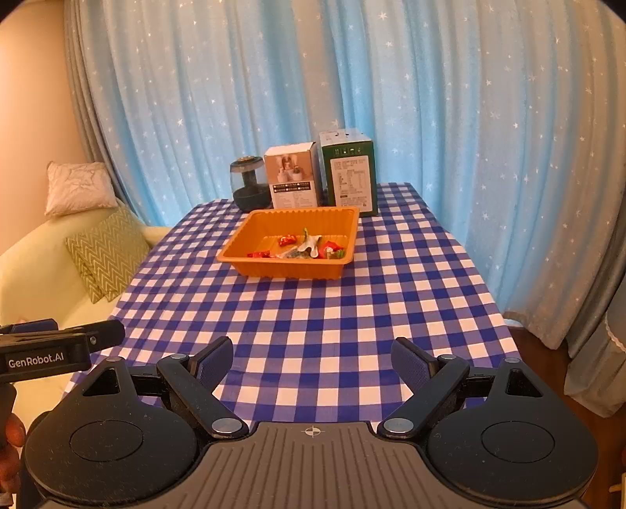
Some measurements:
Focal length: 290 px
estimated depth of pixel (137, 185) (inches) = 55
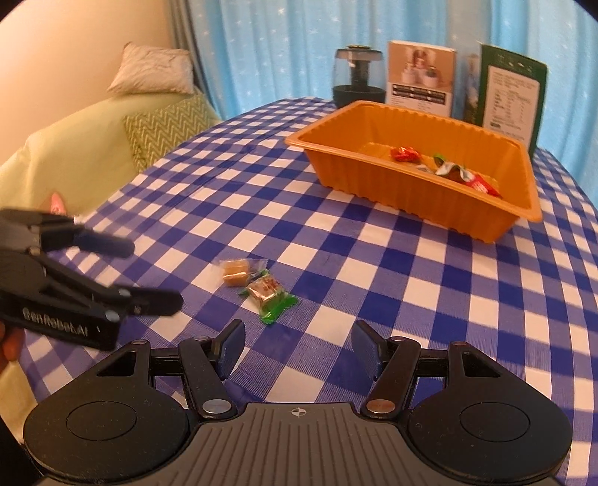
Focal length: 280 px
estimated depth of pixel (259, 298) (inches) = 8
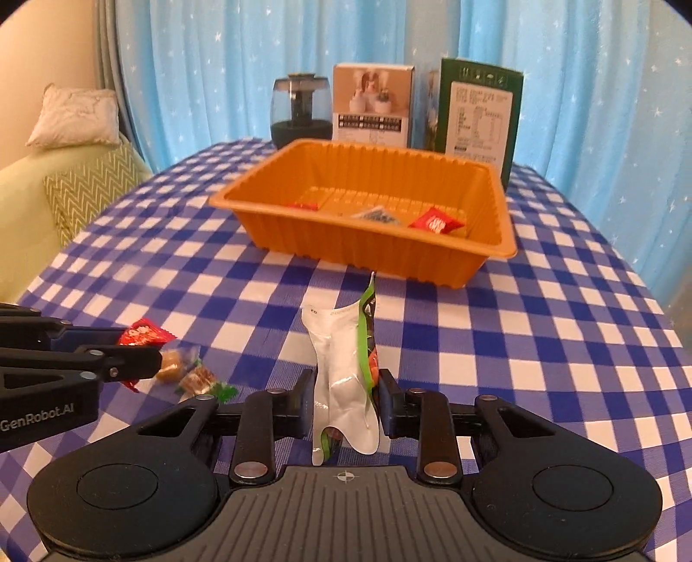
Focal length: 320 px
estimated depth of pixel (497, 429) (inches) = 3
